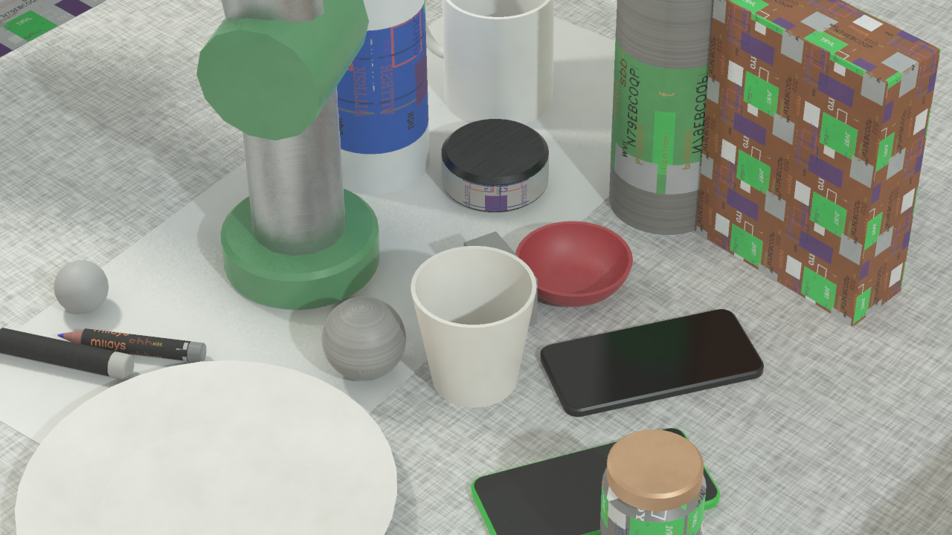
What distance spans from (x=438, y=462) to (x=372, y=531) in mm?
90

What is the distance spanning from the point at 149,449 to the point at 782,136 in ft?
1.629

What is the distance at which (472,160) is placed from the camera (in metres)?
1.602

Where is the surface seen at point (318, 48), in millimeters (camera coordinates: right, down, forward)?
(-107, -149, 1394)

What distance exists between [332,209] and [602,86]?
33.3 cm

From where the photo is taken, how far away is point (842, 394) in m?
1.447

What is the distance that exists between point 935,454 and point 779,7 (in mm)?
327

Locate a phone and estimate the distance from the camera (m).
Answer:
(650,362), 1.463 m

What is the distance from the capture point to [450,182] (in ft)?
5.272

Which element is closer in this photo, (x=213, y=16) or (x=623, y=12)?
(x=623, y=12)

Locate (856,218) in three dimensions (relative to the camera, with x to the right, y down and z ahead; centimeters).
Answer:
(26.8, -3.5, 144.4)

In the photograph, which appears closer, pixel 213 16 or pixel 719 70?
pixel 719 70

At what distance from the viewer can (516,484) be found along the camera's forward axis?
137.3 centimetres

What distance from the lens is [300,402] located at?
4.685ft

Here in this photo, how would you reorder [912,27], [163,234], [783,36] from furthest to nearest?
[912,27] → [163,234] → [783,36]

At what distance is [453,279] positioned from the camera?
1449 mm

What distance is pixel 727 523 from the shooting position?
53.35 inches

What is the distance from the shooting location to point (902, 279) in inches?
59.96
